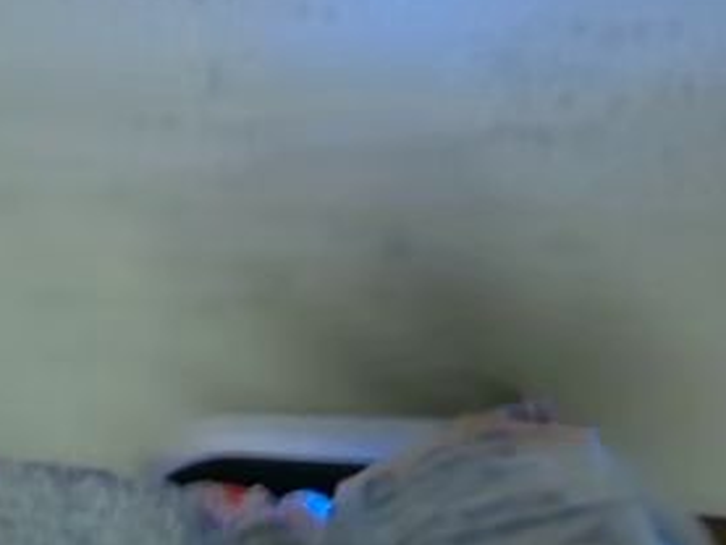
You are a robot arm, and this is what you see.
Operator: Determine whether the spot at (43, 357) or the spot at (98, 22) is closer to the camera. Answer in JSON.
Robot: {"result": "spot at (98, 22)"}
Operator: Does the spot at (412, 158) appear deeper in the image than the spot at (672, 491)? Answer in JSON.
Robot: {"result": false}
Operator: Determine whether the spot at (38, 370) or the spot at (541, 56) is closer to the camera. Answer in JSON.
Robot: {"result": "spot at (541, 56)"}
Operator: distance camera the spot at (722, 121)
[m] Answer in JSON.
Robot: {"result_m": 0.143}
